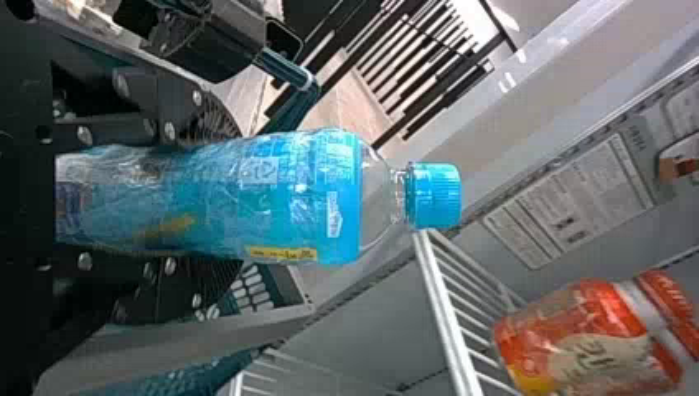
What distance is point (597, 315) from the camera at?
Around 24.9 centimeters
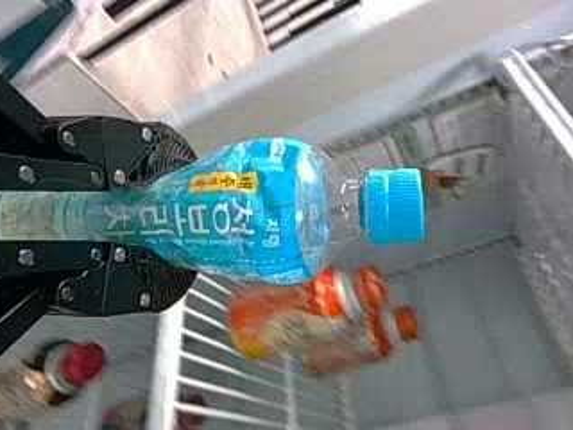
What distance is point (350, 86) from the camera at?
Around 30.9 centimeters
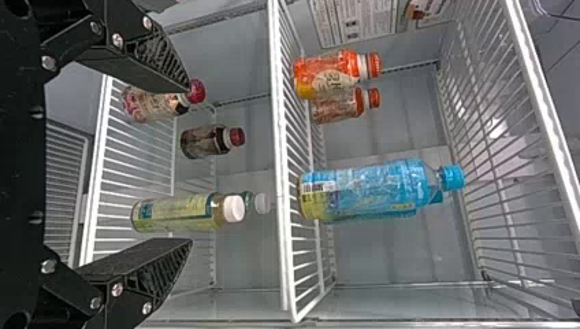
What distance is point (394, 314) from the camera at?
Around 35.4 centimeters
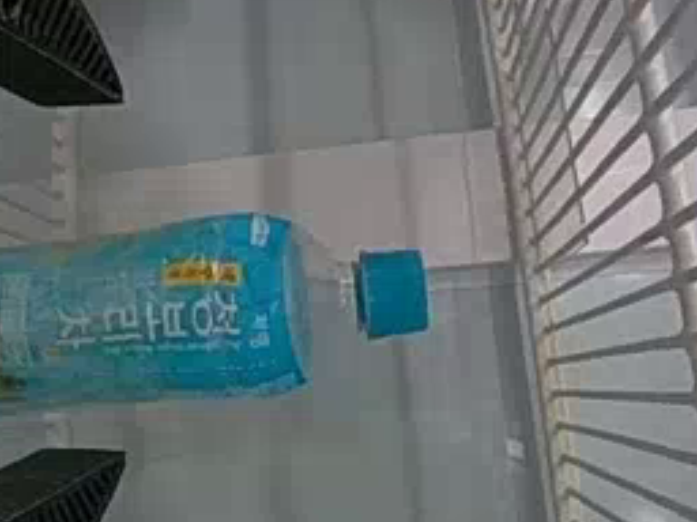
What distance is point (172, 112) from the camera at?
Around 39.4 centimeters
